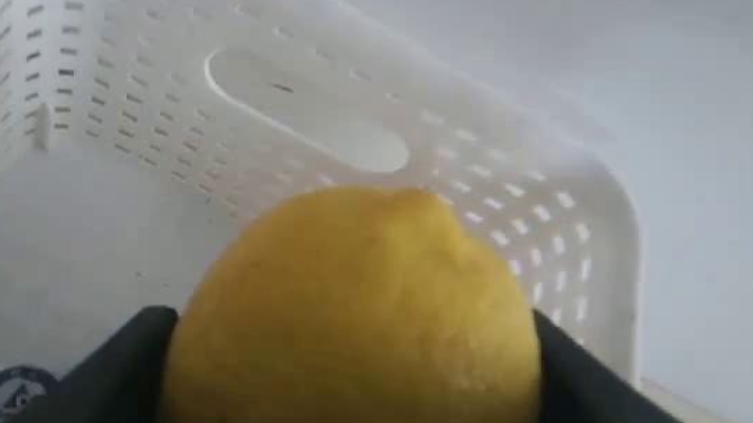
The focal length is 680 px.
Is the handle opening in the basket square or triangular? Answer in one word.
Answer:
Oval
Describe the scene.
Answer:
A yellow, lemon-like fruit is held up close to the camera, with dark gripper fingers on either side. Behind it is a white plastic basket with small slots and an oval handle opening. The surface beyond the basket is pale and plain.
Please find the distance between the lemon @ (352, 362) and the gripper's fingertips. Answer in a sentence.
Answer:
The lemon @ (352, 362) is located 42 mm from the end effector's fingertips.
